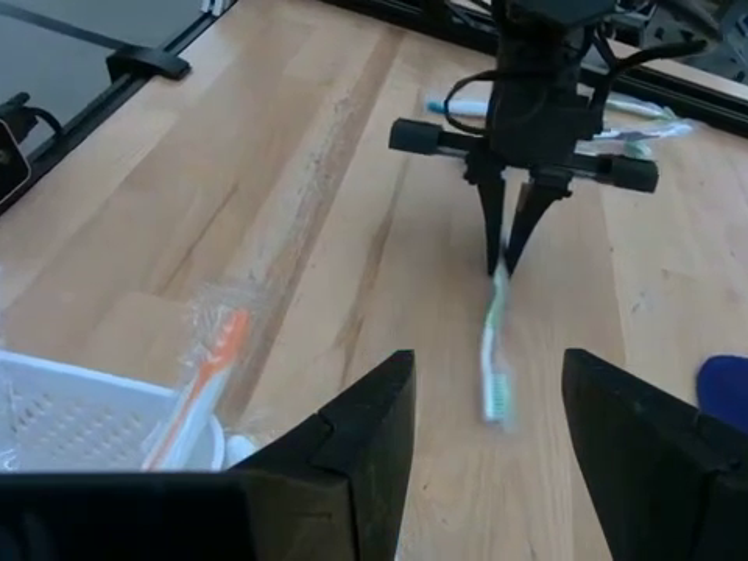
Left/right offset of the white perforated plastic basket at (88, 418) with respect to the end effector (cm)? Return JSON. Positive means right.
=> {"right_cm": -14.4}
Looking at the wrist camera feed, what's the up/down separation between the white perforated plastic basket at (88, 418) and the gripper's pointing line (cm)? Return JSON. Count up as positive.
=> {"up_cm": -5.9}
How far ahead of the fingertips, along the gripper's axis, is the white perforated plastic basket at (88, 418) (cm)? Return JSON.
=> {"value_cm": 6.3}
